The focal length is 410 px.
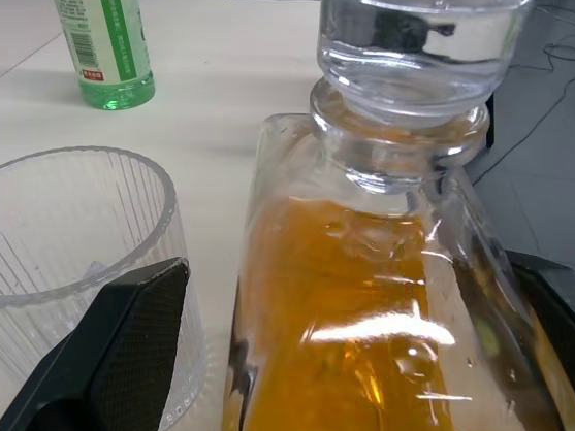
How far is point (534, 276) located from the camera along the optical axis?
0.244ft

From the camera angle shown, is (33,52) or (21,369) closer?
(21,369)

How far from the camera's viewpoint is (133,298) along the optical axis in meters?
0.070

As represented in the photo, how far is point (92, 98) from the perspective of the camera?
1.129 ft

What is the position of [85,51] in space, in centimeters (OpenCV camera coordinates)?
(-15.8, -12.8, 31.9)

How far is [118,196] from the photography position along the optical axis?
0.148 m

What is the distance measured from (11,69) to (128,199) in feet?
1.185

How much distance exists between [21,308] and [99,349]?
0.151 feet

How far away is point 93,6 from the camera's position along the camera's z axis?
29.9 centimetres

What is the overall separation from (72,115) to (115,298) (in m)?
0.321

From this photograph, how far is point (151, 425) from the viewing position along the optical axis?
0.239 ft

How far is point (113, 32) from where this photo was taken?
0.314 m

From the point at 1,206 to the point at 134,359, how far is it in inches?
3.72

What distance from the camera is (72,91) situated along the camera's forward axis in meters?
0.370

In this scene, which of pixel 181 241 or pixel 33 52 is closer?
pixel 181 241

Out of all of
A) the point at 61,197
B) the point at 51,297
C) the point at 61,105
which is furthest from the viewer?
the point at 61,105

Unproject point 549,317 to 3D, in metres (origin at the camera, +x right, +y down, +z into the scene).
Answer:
(0.046, 0.018, 0.071)
